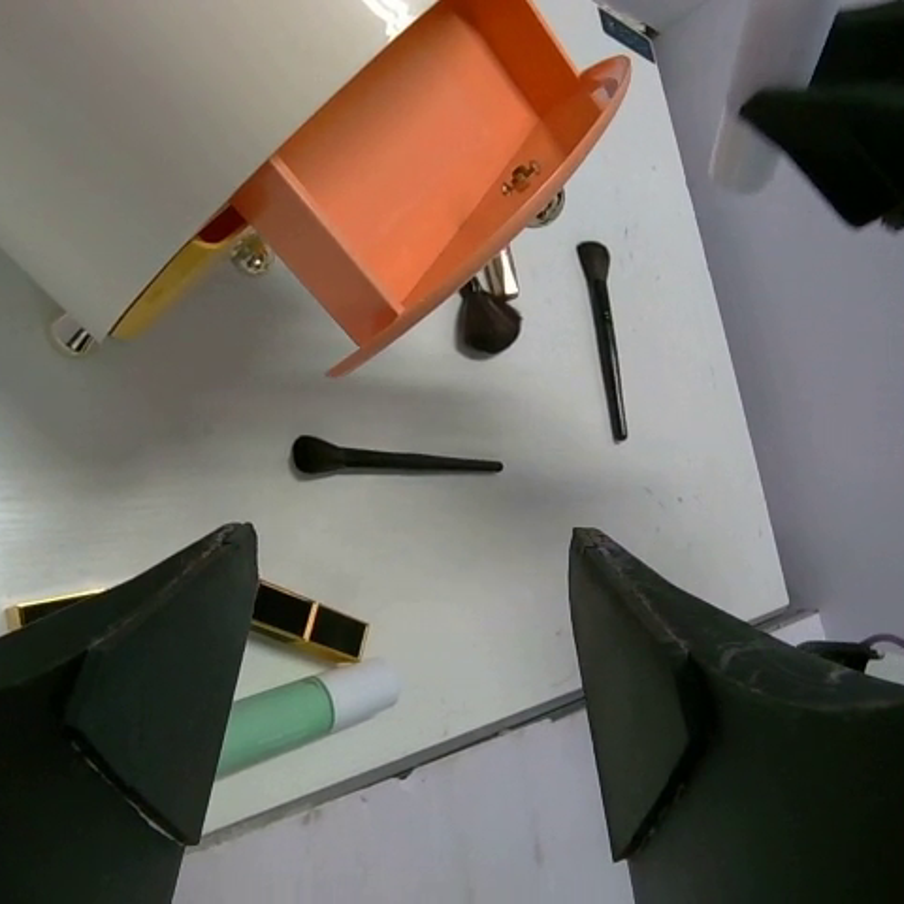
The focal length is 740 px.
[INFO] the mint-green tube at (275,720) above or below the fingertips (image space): below
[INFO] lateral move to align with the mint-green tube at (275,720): left by 7.4 cm
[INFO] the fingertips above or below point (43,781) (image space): above
